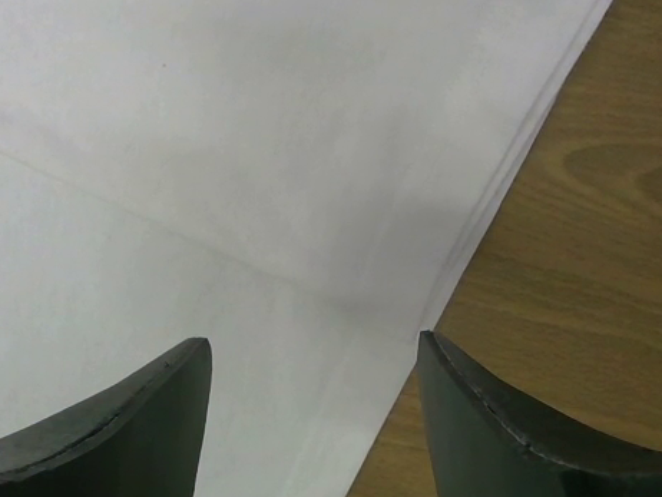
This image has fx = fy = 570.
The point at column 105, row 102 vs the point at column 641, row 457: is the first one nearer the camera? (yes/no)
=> No.
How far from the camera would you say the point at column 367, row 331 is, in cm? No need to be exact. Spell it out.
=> Twenty-one centimetres.
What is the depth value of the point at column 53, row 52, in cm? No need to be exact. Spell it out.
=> Nineteen centimetres.
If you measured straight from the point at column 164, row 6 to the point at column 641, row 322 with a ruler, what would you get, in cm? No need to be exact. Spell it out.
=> Twenty centimetres.
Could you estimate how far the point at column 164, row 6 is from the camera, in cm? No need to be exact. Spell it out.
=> Eighteen centimetres.
